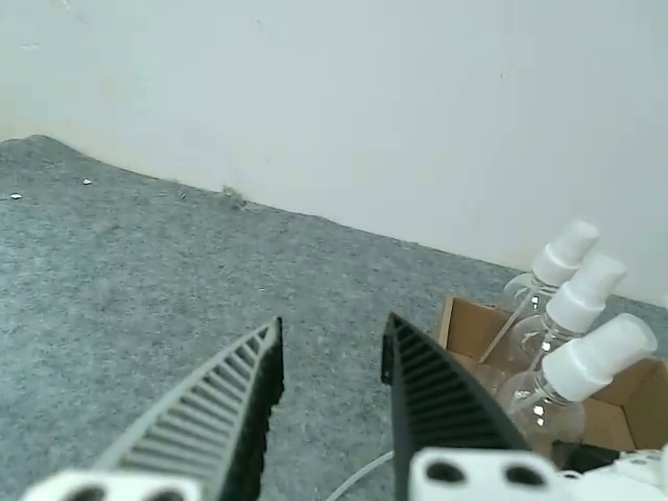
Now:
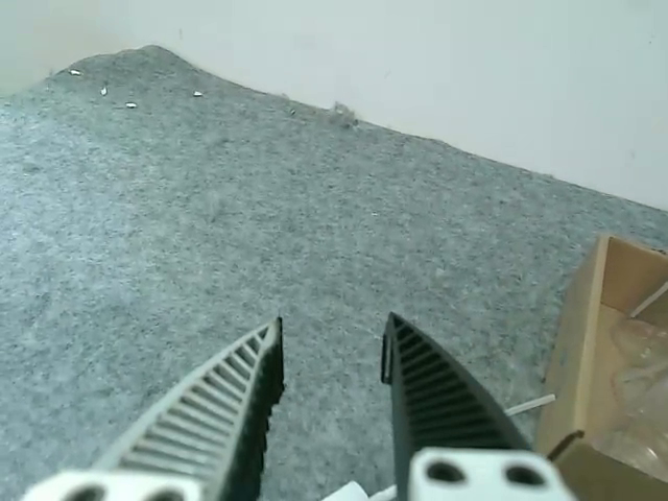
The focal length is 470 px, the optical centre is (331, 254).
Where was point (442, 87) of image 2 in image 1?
[319, 170]
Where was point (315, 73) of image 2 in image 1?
[205, 158]
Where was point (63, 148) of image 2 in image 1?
out of view
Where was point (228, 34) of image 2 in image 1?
[117, 123]
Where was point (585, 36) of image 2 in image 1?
[428, 129]
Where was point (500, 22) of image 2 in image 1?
[361, 118]
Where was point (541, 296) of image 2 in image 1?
hidden
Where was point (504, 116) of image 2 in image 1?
[374, 193]
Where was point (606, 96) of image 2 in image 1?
[452, 176]
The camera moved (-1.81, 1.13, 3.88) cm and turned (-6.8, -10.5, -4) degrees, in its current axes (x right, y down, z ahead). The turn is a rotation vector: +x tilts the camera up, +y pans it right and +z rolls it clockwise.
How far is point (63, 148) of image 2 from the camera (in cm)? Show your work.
Match in image 1: out of view, so can't triangulate
Depth by eye ≈ 37.3 cm
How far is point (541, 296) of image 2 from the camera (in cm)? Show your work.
Match in image 1: hidden, so can't triangulate
Depth by eye ≈ 31.7 cm
